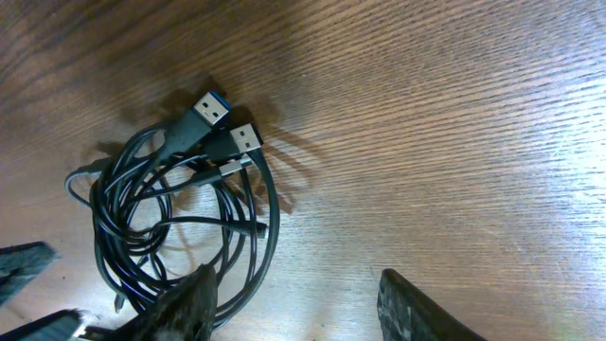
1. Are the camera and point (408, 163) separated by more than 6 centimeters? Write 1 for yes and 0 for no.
1
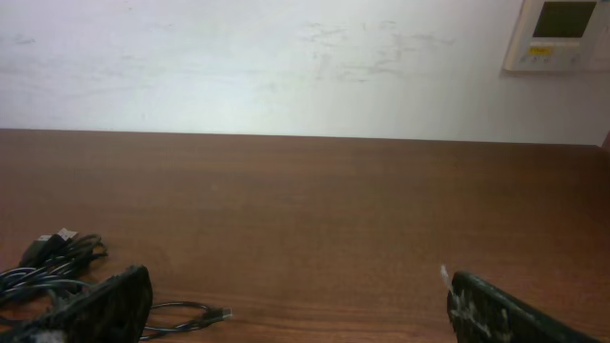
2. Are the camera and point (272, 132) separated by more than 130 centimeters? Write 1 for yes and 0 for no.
0
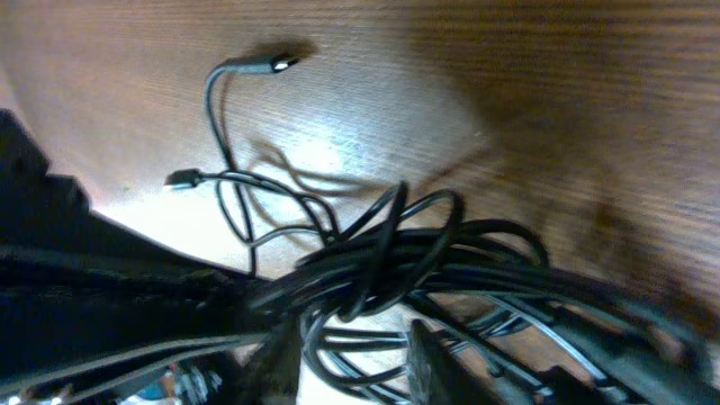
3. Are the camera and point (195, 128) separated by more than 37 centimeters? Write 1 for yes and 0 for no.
0
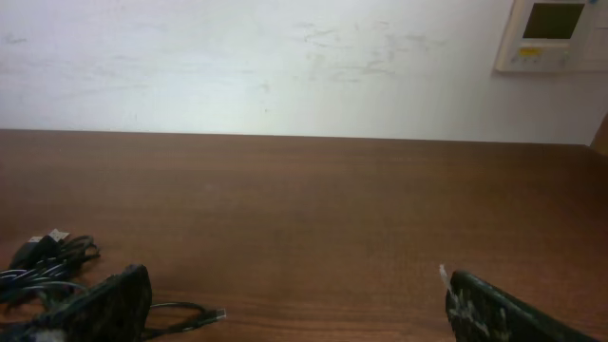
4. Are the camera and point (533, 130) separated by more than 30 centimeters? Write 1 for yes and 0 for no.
1
